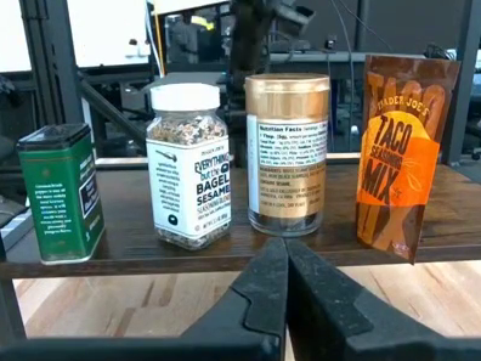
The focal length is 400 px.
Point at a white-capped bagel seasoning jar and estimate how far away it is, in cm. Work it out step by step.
Pixel: (188, 165)
Opposite edges: (183, 82), (195, 250)
Span in pixels = √((195 − 183)² + (250 − 82)²) = 168 px
Actual span ≈ 11.5 cm
Depth = focal length × actual span / span in pixels = 400 × 11.5 / 168 = 27.4 cm
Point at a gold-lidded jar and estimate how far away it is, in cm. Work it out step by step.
Pixel: (286, 151)
Opposite edges: (247, 155), (326, 155)
Span in pixels = 326 − 247 = 79 px
Actual span ≈ 5.7 cm
Depth = focal length × actual span / span in pixels = 400 × 5.7 / 79 = 28.9 cm
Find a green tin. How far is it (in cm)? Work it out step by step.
Pixel: (61, 195)
Opposite edges: (52, 126), (71, 263)
Span in pixels = √((71 − 52)² + (263 − 126)²) = 138 px
Actual span ≈ 9.5 cm
Depth = focal length × actual span / span in pixels = 400 × 9.5 / 138 = 27.5 cm
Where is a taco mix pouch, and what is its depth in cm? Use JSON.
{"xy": [405, 151], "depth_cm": 24.1}
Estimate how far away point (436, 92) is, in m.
0.221
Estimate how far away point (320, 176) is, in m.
0.288
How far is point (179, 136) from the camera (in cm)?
25.1
